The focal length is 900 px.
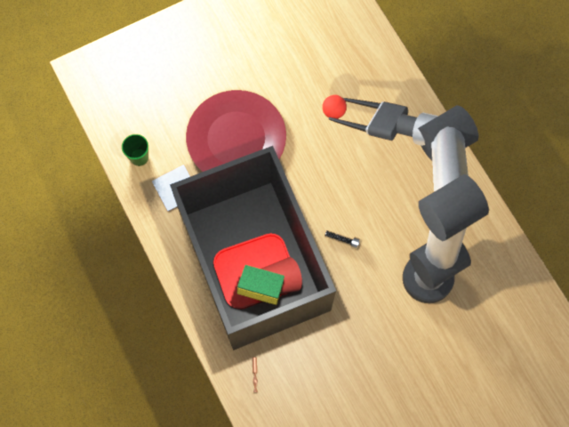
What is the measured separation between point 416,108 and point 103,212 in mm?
1122

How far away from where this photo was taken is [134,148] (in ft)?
7.715

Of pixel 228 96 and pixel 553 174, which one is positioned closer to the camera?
pixel 228 96

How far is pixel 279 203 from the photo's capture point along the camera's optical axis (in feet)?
7.611

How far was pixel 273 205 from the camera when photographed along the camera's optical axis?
231.8cm

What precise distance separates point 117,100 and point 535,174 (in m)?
1.415

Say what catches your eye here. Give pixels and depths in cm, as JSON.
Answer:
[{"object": "bolt", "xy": [344, 239], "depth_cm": 227.0}, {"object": "sponge", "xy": [260, 284], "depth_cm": 209.4}]

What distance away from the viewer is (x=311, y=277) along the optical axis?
7.413ft

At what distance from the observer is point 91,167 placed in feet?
9.831

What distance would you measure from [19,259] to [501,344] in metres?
1.555

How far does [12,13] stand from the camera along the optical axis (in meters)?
3.173

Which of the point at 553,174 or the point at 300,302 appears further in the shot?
the point at 553,174

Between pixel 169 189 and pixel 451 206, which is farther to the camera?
pixel 169 189

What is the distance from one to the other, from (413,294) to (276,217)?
0.399 metres

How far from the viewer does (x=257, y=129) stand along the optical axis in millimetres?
2382

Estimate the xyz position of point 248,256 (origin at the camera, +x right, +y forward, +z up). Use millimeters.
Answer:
(-91, 2273, -109)

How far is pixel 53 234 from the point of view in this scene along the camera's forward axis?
2.925 meters

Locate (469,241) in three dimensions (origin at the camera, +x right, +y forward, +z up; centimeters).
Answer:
(47.1, 229.3, -7.1)
